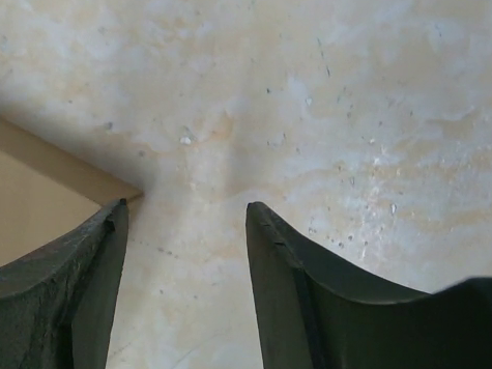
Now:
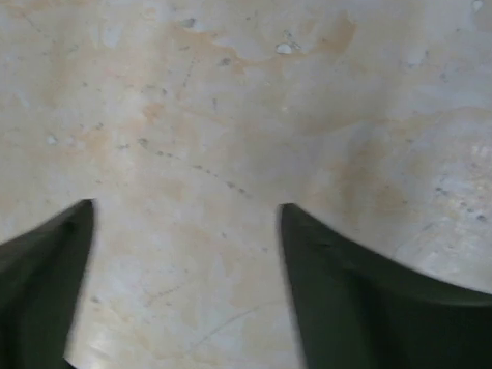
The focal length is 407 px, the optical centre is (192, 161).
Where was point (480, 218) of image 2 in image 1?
[339, 245]
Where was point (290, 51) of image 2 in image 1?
[190, 141]
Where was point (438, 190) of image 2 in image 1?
[310, 229]
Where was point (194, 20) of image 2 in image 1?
[111, 123]
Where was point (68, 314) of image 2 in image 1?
on the gripper
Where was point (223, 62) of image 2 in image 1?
[139, 154]
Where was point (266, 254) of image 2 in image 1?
[197, 300]
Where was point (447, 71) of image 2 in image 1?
[299, 146]
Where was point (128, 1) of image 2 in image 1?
[54, 112]
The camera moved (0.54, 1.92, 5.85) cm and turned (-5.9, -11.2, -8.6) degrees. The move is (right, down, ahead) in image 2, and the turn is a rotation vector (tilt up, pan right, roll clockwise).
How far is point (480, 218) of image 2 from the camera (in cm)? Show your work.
Same point in image 1: (339, 245)
Lens distortion: small
Corrected for the turn = (339, 245) rotated by (5.9, 11.2, 8.6) degrees = (420, 236)
Shift in x = 420 - 480 = -60 px
Pixels from centre = 420 - 192 = 228 px
Depth = (focal length * move right - pixels from centre * move ahead) / shift = (407 * 0.54 - 228 * 5.85) / (-60) = (219.78 - 1333.8) / (-60) = -1114.02 / (-60) = 18.6 cm
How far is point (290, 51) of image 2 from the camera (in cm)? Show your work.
Same point in image 1: (190, 141)
Lens distortion: small
Corrected for the turn = (190, 141) rotated by (5.9, 11.2, 8.6) degrees = (277, 104)
Shift in y = 104 - 51 = 53 px
Pixels from centre = 104 - 161 = -57 px
Depth = (focal length * move down - pixels from centre * move ahead) / shift = (407 * 1.92 - (-57) * 5.85) / 53 = (781.44 - (-333.45)) / 53 = 1114.89 / 53 = 21.0 cm
